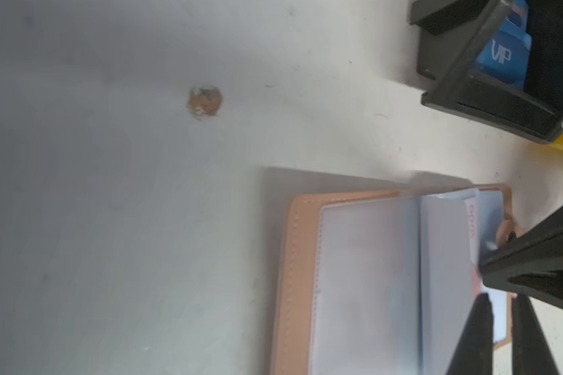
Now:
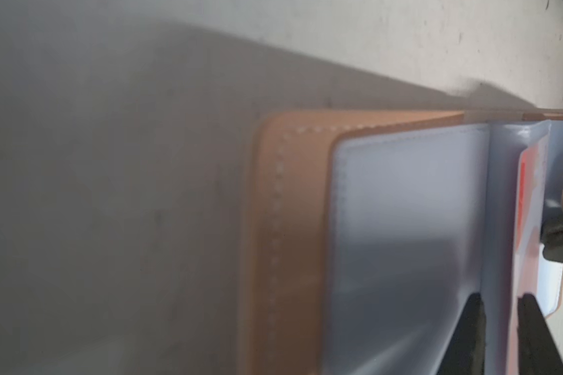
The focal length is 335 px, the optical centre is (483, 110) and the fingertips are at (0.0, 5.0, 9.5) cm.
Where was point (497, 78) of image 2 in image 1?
[432, 168]
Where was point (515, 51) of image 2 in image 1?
[444, 151]
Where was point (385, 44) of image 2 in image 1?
[353, 160]
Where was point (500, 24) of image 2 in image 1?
[429, 137]
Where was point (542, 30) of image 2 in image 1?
[466, 135]
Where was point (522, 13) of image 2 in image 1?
[447, 129]
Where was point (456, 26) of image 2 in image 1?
[396, 144]
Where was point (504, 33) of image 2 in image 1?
[433, 142]
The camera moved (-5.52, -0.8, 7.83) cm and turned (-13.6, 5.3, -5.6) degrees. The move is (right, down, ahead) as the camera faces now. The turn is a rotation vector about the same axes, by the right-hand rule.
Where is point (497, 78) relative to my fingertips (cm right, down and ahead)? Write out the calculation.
In image 1: (432, 168)
Lens distortion: small
Corrected for the turn = (432, 168) rotated by (13.6, -5.3, 5.6) degrees = (399, 81)
Parallax in x = 399 - 497 = -98 px
Pixels from centre = 399 - 483 = -84 px
Depth = (focal length * move right - pixels from centre * move ahead) / parallax = (335 * (-5.52) - (-84) * 7.83) / (-98) = (-1849.2 - (-657.72)) / (-98) = -1191.48 / (-98) = 12.2 cm
Right of the camera = (x - centre x) * depth / focal length = (497 - 483) * 12.2 / 335 = 0.5 cm
Down from the camera = (y - centre y) * depth / focal length = (78 - 110) * 12.2 / 335 = -1.2 cm
Offset = (right, down, depth) - fingertips = (0.5, -1.2, 12.2) - (0.0, 5.0, 9.5) = (0.5, -6.2, 2.7) cm
Between the fingers? no
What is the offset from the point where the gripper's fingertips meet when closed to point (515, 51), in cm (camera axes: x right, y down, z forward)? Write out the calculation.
In image 1: (444, 151)
Lens distortion: small
Corrected for the turn = (444, 151) rotated by (13.6, -5.3, 5.6) degrees = (412, 66)
Parallax in x = 412 - 515 = -103 px
Pixels from centre = 412 - 483 = -71 px
Depth = (focal length * move right - pixels from centre * move ahead) / parallax = (335 * (-5.52) - (-71) * 7.83) / (-103) = (-1849.2 - (-555.93)) / (-103) = -1293.27 / (-103) = 12.6 cm
Right of the camera = (x - centre x) * depth / focal length = (515 - 483) * 12.6 / 335 = 1.2 cm
Down from the camera = (y - centre y) * depth / focal length = (51 - 110) * 12.6 / 335 = -2.2 cm
Offset = (right, down, depth) - fingertips = (1.2, -2.2, 12.6) - (0.0, 5.0, 9.5) = (1.2, -7.2, 3.1) cm
Between the fingers? no
